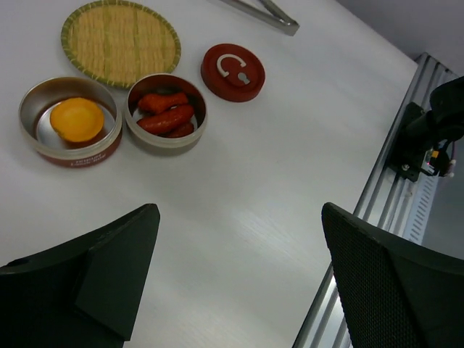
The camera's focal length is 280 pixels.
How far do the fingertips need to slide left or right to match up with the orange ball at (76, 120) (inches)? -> Looks like 8.3 inches left.
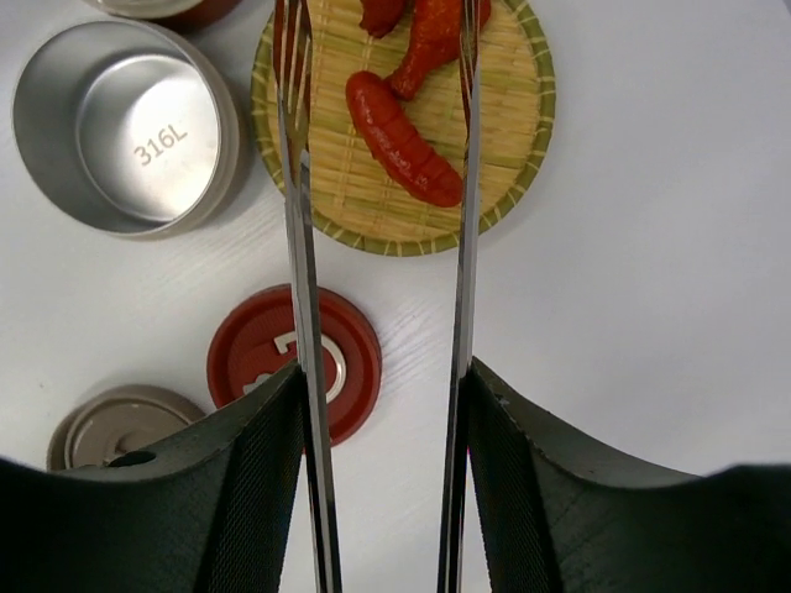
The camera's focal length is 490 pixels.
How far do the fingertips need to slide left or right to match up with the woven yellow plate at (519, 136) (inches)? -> Looks like 3.1 inches right.
